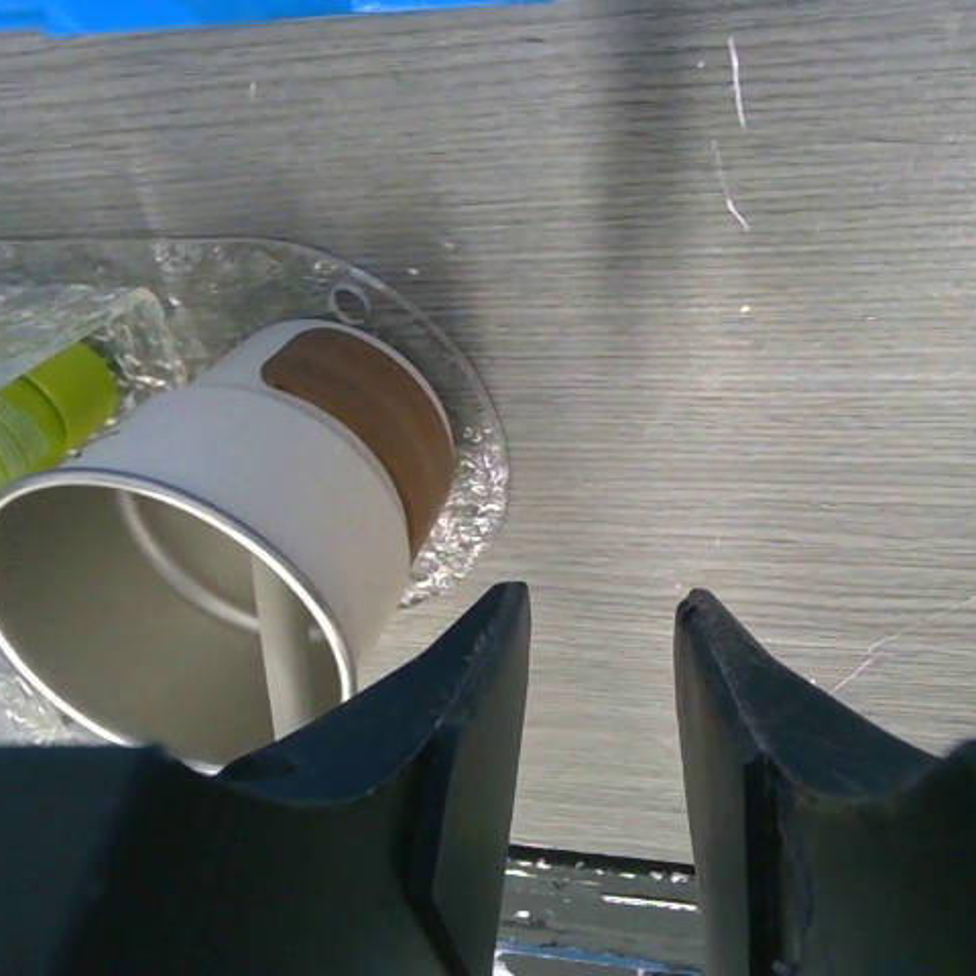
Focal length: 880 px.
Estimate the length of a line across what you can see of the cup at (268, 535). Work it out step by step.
True span ≈ 10.4 cm
Opposite edges: (31, 682), (448, 425)
Span in the image = √((448 - 31)² + (682 - 425)²) = 490 px
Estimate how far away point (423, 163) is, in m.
0.196
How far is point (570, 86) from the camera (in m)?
0.182
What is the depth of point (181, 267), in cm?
22.0
